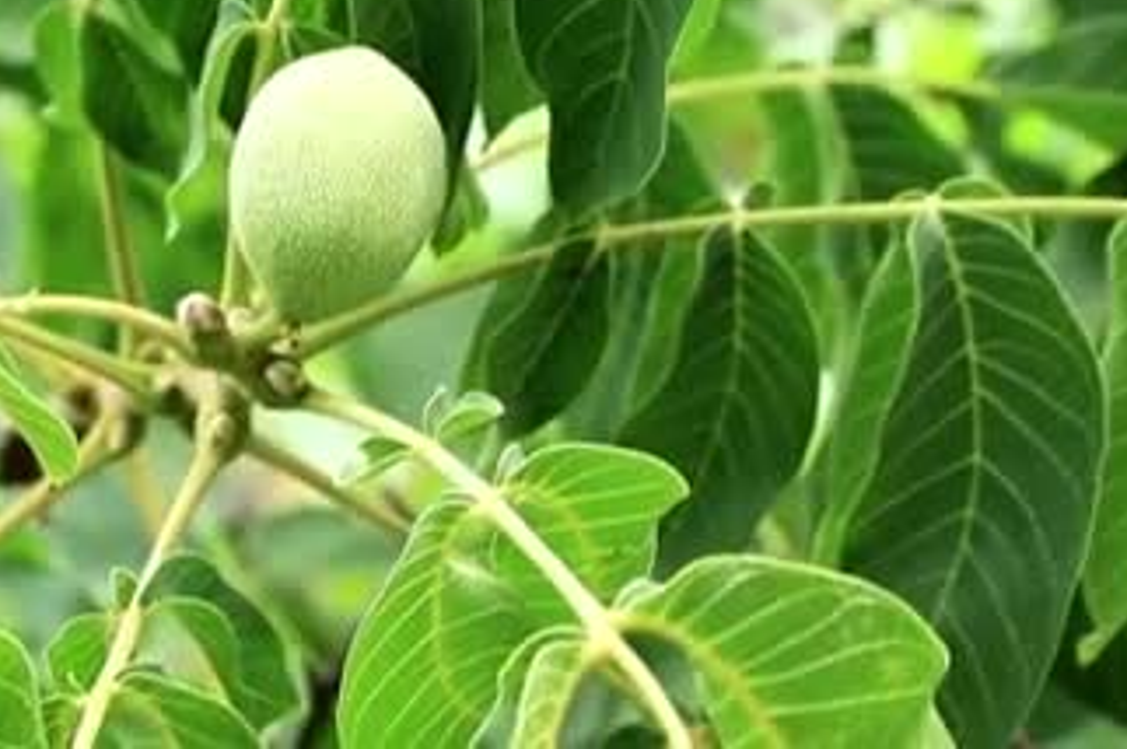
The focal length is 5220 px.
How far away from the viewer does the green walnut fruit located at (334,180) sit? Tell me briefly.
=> Estimated at 35.0 inches.
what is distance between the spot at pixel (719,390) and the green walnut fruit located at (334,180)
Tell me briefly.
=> Roughly 4.4 inches.
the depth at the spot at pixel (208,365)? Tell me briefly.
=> Approximately 37.7 inches.
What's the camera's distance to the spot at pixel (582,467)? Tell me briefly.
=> I'd estimate 33.0 inches.
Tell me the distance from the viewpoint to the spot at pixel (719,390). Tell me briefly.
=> Around 37.9 inches.
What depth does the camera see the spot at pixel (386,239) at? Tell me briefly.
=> Approximately 35.5 inches.
